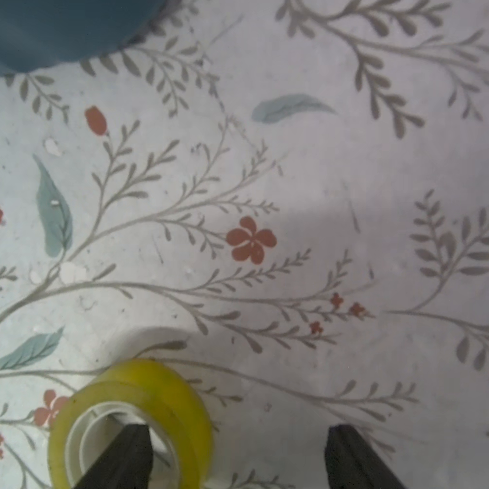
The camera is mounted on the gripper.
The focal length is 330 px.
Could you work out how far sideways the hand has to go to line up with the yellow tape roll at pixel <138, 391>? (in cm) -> left by 2.9
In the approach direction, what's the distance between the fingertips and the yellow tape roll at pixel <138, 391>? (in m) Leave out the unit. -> 0.006
